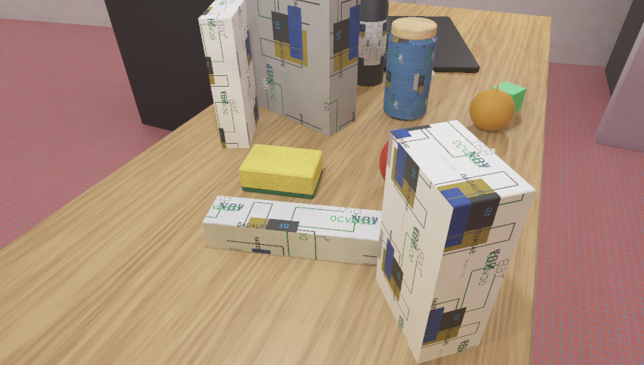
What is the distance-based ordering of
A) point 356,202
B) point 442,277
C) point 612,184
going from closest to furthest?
point 442,277 → point 356,202 → point 612,184

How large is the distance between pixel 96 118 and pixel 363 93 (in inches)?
78.54

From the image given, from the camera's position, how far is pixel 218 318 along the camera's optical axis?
1.229 ft

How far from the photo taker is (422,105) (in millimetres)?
648

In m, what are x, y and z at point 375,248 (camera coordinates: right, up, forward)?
(0.052, -0.064, 0.406)

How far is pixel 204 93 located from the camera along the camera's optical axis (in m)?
2.176

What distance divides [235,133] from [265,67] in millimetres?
132

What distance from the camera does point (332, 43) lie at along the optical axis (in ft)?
1.792

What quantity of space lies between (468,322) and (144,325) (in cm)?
27.6

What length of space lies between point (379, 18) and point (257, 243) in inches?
18.14

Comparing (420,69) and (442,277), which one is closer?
(442,277)

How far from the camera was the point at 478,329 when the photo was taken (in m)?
0.332

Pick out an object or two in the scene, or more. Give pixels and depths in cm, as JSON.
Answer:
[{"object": "box", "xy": [294, 230], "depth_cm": 41.3}, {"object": "jar", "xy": [409, 68], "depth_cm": 60.5}, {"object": "sponge", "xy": [282, 171], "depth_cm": 49.6}]

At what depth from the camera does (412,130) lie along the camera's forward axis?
307 mm

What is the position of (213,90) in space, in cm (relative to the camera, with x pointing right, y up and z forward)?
(-14.3, 12.1, 55.0)

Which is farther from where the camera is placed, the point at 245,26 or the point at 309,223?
the point at 245,26

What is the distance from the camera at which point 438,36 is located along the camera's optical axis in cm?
95.5

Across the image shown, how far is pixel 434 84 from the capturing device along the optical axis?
0.773 meters
